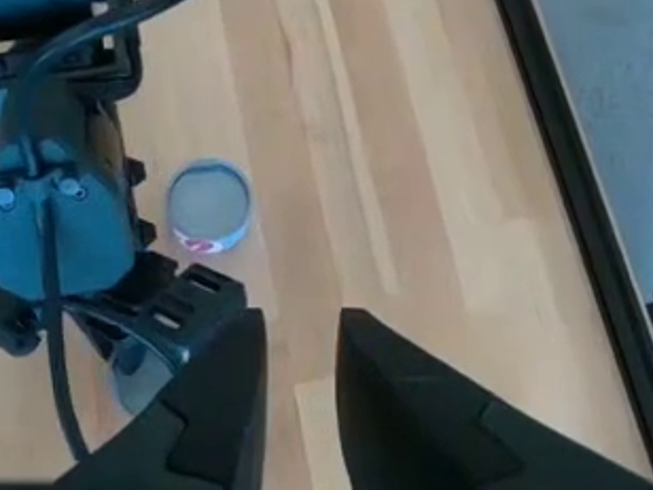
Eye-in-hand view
Q1. does the spot at (x=323, y=315) sit further than 9 inches away from the lens
Yes or no?
A1. Yes.

Q2. does the spot at (x=130, y=141) sit further than 9 inches away from the lens
Yes or no?
A2. Yes.

Q3. does the spot at (x=297, y=107) sit further than 10 inches away from the lens
Yes or no?
A3. Yes.

Q4. does the spot at (x=389, y=198) sit further than 37 inches away from the lens
Yes or no?
A4. No.

Q5. does the spot at (x=312, y=302) sit further than 40 inches away from the lens
Yes or no?
A5. No.

